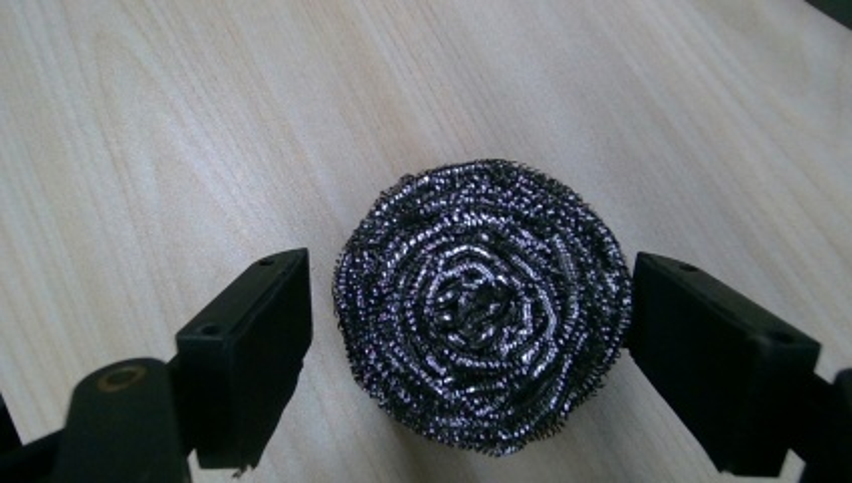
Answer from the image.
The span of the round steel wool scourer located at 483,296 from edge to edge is 6 cm.
